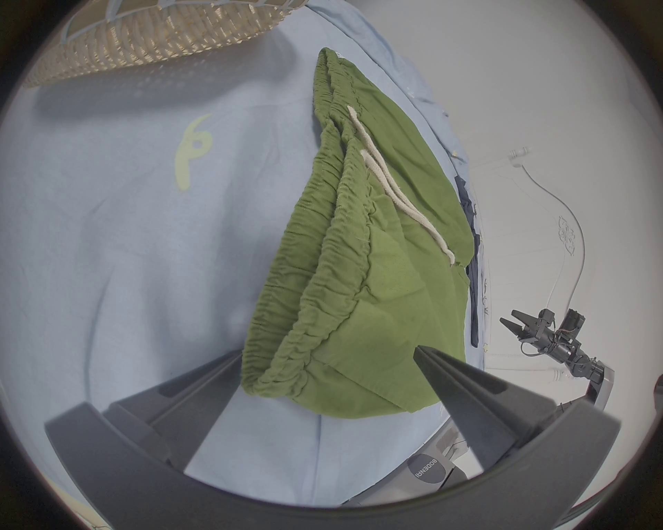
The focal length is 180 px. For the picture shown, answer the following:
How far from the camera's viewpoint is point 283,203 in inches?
4.30

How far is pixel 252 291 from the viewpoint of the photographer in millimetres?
90

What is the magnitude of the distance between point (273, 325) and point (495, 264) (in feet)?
3.924

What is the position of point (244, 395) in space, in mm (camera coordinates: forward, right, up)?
(75, -46, -69)

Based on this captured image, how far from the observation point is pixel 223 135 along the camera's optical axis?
3.34 inches

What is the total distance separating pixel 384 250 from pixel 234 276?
0.082 m

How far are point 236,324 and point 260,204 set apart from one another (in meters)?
0.069

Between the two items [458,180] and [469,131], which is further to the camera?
[469,131]

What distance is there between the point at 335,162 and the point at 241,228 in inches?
2.88

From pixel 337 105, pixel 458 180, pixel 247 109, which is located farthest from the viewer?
pixel 458 180

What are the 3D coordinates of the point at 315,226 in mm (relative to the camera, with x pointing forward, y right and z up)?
(96, -9, 21)

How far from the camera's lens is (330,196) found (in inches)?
4.05

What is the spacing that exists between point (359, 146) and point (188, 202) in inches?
5.02

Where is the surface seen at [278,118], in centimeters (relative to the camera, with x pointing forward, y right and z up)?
(11.2, -4.1, 11.4)

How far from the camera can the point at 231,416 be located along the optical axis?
67 mm

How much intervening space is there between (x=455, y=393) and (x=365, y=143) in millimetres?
175

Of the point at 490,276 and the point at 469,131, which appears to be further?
the point at 469,131

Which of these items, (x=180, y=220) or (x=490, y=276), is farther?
(x=490, y=276)

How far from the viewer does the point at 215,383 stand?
56 millimetres

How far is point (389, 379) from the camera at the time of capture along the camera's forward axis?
4.05 inches

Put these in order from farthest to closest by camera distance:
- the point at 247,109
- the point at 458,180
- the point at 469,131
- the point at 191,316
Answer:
1. the point at 469,131
2. the point at 458,180
3. the point at 247,109
4. the point at 191,316

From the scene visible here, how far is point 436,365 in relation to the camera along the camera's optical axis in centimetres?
7.0

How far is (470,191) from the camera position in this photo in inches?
40.16
